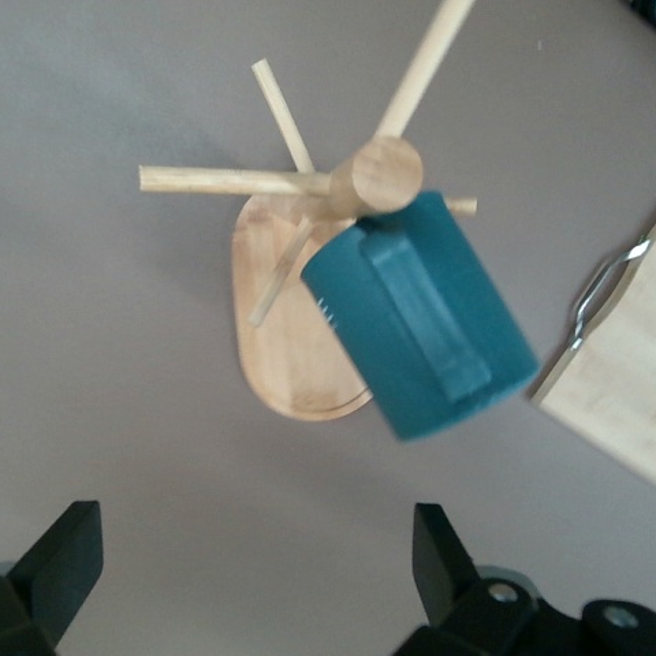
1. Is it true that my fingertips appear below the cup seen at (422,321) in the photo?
Yes
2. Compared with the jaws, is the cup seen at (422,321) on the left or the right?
Right
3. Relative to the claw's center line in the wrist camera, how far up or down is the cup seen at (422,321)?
Up: 63 mm
